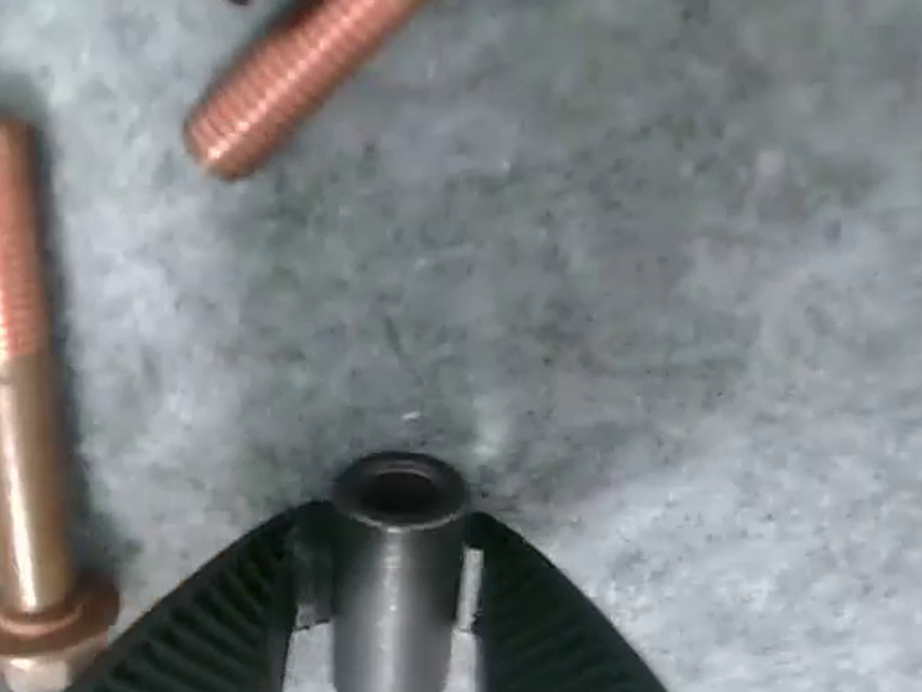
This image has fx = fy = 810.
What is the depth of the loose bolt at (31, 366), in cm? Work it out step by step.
Physical span ~ 7.3 cm
Opposite edges: (22, 122), (44, 690)
Span in the image = sqrt((44 - 22)**2 + (690 - 122)**2) = 568 px
Depth = focal length * physical span / span in the image = 810 * 7.3 / 568 = 10.4 cm
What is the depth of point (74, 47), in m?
0.09
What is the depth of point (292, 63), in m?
0.08
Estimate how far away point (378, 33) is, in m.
0.08
